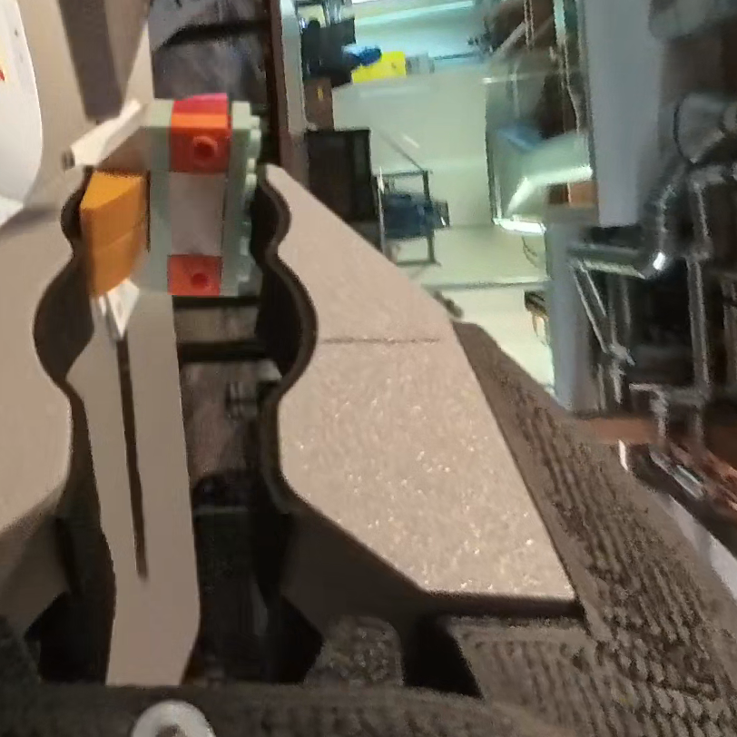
**Question:** How far from the camera would you say the spot at pixel 145,114 is (centimeters)?
**Answer:** The picture puts the spot at pixel 145,114 at a depth of 11.4 centimetres.

**Question:** Compute the depth of the spot at pixel 644,130 in camera coordinates. Report lengths in centimeters.
**Answer:** The spot at pixel 644,130 has a depth from the camera of 507.2 centimetres.

**Question:** The spot at pixel 618,423 — depth (centimeters)?
**Answer:** The distance from the camera to the spot at pixel 618,423 comes out to 544.5 centimetres.

**Question:** What's the as-the-crow-flies distance from the spot at pixel 317,670 to the spot at pixel 145,114 (centimeters)?
**Answer:** From the spot at pixel 317,670 to the spot at pixel 145,114 it is 9.0 centimetres.

**Question:** Measured from the camera, is the spot at pixel 274,651 farther than the spot at pixel 317,670? Return a boolean.
**Answer:** True

**Question:** please estimate depth for the spot at pixel 44,430
Report lengths in centimeters.
**Answer:** The picture puts the spot at pixel 44,430 at a depth of 7.5 centimetres.

